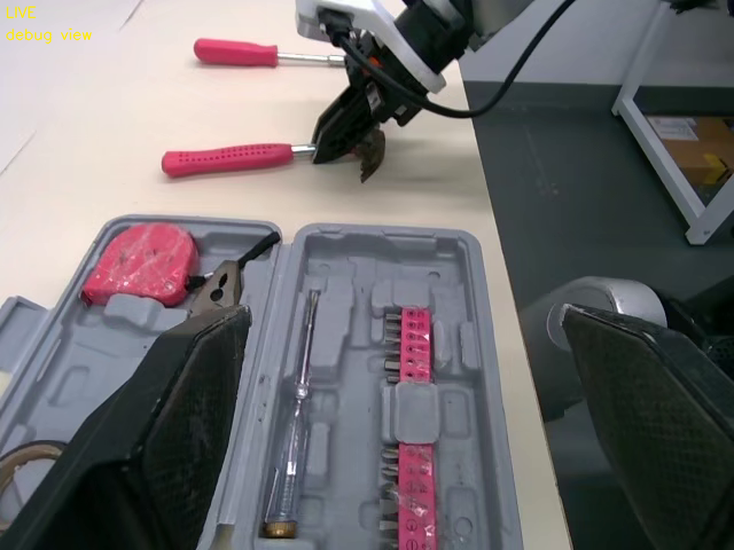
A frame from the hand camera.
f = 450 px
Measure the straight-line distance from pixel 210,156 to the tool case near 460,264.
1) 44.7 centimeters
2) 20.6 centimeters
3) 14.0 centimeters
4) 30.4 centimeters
2)
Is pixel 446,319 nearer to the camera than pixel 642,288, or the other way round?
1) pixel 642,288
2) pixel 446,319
2)
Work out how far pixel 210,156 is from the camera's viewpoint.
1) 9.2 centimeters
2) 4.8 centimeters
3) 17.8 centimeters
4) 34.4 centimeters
4)
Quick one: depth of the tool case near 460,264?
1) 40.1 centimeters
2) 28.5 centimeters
2)
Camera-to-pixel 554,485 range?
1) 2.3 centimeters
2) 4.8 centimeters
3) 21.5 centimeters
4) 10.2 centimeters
3)
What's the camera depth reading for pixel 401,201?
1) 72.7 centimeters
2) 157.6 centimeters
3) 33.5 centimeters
3)
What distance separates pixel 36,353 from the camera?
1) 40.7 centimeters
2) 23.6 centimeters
2)
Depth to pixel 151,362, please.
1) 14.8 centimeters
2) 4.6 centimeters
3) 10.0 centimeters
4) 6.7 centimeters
4)
